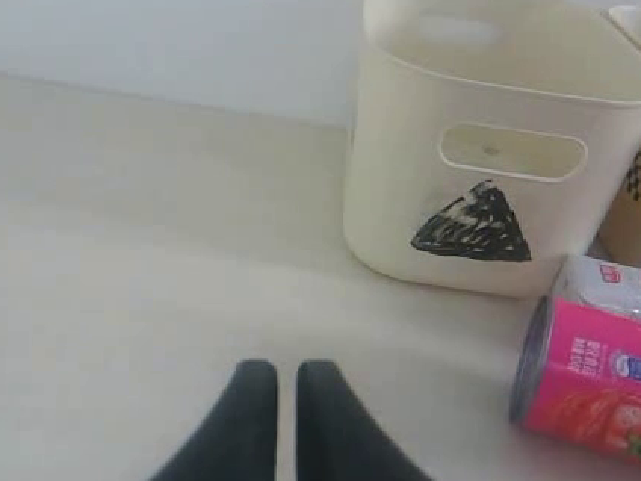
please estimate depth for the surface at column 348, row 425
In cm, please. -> It's 9.2 centimetres away.
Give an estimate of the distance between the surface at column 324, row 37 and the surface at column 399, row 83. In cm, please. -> About 25.4 centimetres.
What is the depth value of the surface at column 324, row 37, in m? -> 0.637 metres.
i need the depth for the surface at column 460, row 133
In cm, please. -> Around 42.0 centimetres.
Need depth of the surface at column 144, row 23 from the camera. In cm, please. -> It's about 63.8 centimetres away.
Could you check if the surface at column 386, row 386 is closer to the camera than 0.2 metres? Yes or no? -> no
